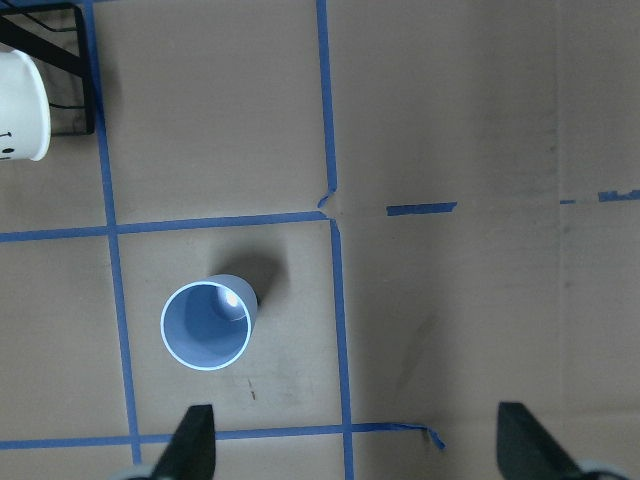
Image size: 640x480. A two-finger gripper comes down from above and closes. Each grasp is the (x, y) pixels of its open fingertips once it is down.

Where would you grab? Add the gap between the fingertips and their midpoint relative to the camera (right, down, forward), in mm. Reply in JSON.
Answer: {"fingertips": [[178, 284], [250, 349]], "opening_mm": 90, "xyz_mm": [-102, 72, 428]}

